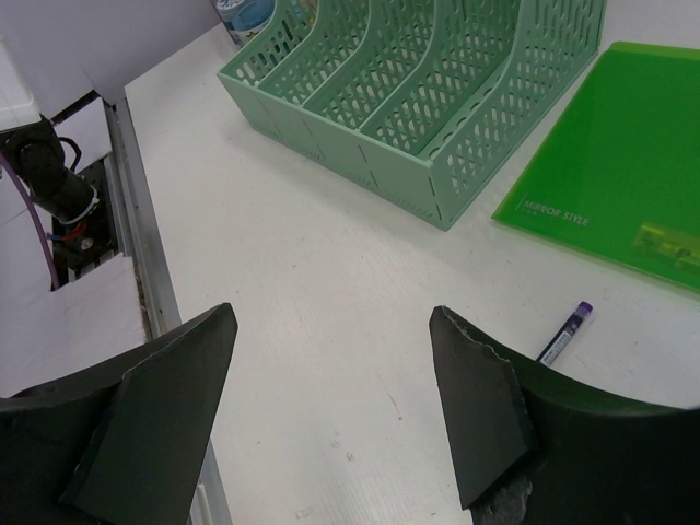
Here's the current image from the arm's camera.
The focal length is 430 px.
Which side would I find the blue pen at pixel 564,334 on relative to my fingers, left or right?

Right

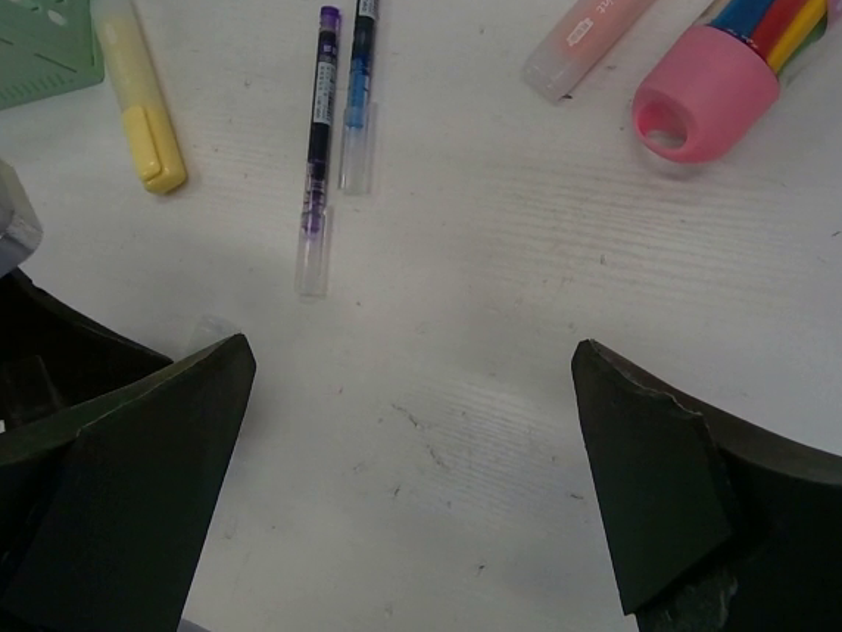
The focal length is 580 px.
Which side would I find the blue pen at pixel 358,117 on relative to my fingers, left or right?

Left

